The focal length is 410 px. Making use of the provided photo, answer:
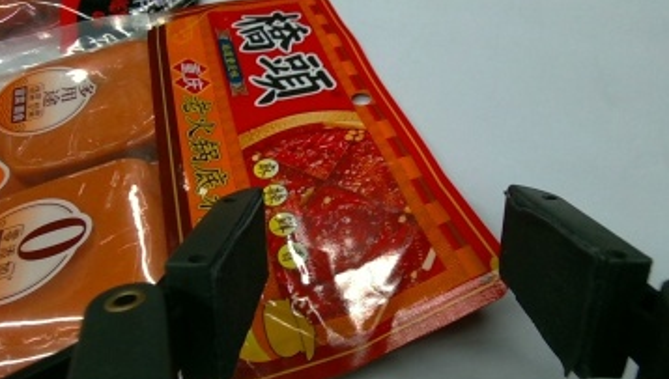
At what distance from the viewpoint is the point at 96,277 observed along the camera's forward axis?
0.112 m

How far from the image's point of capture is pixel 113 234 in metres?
0.120

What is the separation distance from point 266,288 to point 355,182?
0.147 ft

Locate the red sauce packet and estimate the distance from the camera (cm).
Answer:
[346,191], 13.2 cm

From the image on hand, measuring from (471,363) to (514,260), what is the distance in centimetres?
3.8

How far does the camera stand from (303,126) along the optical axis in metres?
0.150

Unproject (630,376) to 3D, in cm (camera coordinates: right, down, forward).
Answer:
(6.3, 4.0, 8.5)

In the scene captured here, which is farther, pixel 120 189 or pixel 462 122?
pixel 462 122

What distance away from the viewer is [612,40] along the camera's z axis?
170 millimetres

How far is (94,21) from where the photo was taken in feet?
0.670

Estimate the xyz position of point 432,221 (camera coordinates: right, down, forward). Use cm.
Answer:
(3.0, 1.0, 12.4)

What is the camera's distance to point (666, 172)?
0.436ft

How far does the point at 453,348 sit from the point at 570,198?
0.213 ft

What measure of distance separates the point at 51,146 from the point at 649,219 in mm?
201

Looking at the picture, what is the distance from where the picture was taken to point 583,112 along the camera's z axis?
0.151 m

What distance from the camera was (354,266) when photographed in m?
0.118

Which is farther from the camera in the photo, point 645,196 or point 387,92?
point 387,92

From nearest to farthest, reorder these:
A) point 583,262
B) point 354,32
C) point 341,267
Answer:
point 583,262, point 341,267, point 354,32
